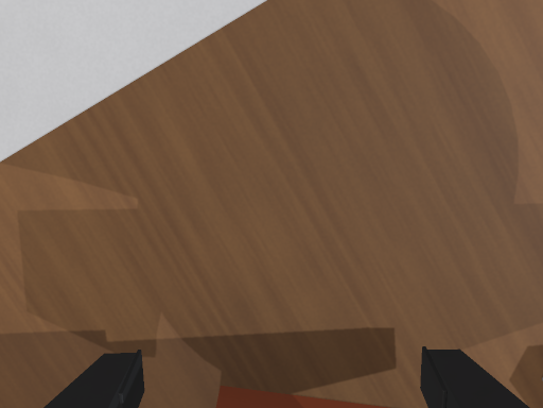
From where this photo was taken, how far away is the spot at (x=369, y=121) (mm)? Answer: ~135 mm.
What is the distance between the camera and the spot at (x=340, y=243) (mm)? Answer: ~141 mm.
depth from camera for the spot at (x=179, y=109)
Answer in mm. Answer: ~135 mm.
